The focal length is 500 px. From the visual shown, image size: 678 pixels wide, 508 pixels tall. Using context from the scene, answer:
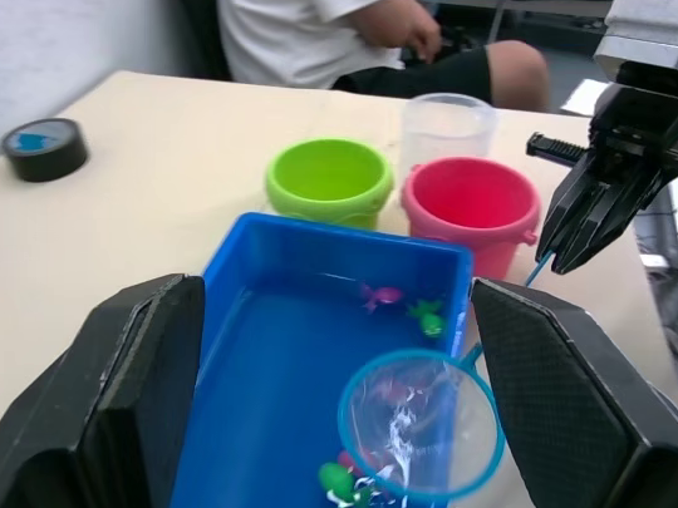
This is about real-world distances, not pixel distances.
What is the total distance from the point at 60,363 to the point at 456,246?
1.095ft

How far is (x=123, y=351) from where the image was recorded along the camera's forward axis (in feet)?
0.211

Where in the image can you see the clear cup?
(447,126)

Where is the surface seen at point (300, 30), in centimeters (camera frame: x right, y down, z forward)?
(-7.4, -42.7, 94.5)

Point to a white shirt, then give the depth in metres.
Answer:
(299,13), 0.920 metres

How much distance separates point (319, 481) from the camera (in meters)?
0.296

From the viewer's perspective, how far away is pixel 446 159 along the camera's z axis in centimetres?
44.4

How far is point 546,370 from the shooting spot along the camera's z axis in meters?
0.072

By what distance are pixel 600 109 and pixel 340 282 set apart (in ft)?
0.771

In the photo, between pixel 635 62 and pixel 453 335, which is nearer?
pixel 635 62

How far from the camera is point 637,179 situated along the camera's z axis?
267 mm

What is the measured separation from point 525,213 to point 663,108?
0.155 m

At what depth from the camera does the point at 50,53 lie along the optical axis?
75.4cm

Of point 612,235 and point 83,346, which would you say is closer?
point 83,346

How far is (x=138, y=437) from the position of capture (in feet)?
0.193

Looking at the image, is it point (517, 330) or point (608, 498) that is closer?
point (608, 498)

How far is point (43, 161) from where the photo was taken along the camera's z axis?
0.591 metres

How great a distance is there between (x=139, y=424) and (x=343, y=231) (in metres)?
0.344

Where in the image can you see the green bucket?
(330, 178)

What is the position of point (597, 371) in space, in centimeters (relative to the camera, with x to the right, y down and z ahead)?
(3.3, 1.5, 6.4)
